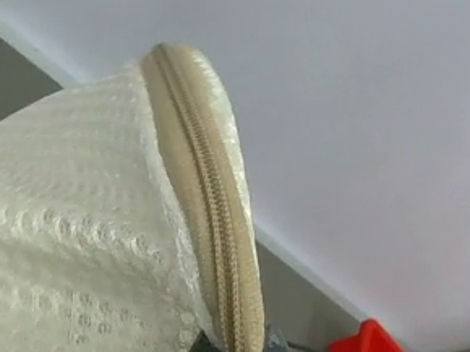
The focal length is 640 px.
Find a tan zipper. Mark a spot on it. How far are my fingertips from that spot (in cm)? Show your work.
Where the fingertips would meet: at (244, 338), depth ≈ 14.9 cm
Tan zipper: at (190, 141), depth ≈ 13.5 cm
Forward = object depth - fingertip depth = 13.5 - 14.9 = -1.4 cm
Right of the fingertips ≈ -1.2 cm
Down from the fingertips ≈ -4.4 cm
Distance = sqrt(forward^2 + right^2 + down^2) = sqrt((-1.4)^2 + (-1.2)^2 + (-4.4)^2) = 4.8 cm
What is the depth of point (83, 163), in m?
0.194
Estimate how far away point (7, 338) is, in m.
0.181
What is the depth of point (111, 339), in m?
0.174
